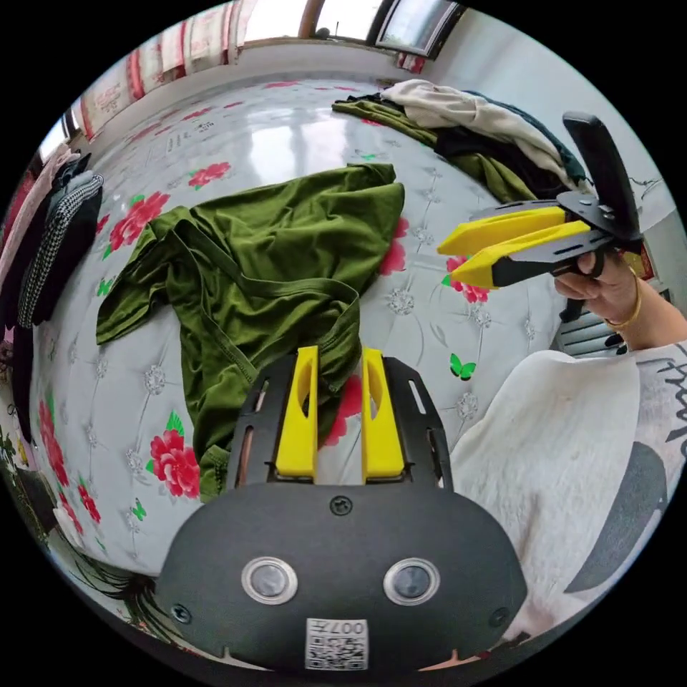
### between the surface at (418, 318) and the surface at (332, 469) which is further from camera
It would be the surface at (418, 318).

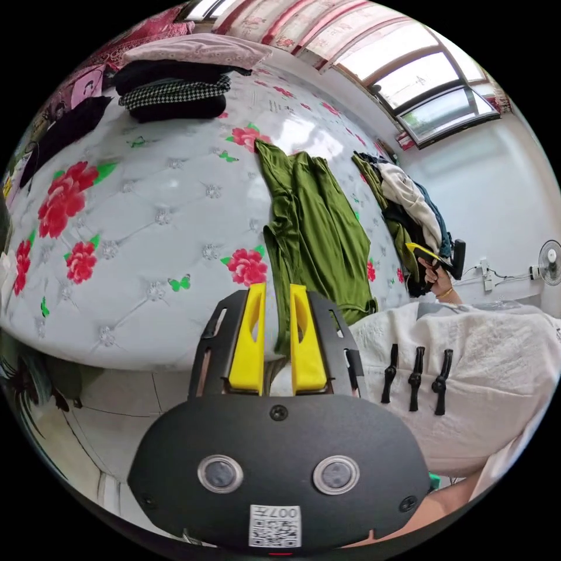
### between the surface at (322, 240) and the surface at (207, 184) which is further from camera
It would be the surface at (322, 240).

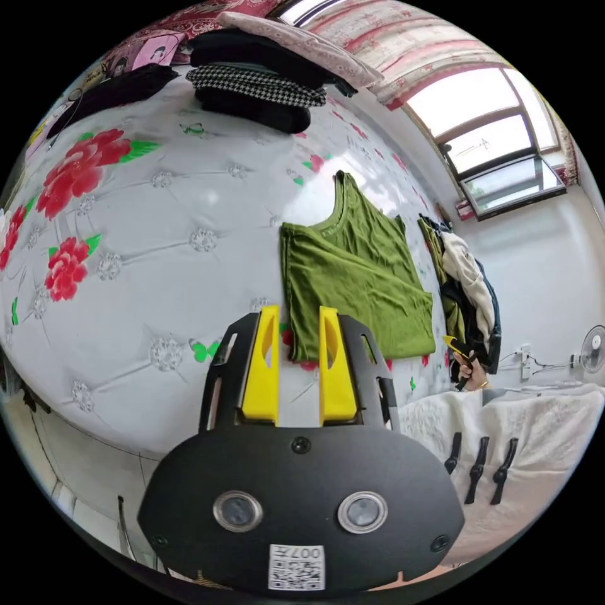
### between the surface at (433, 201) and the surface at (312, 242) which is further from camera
It would be the surface at (433, 201).

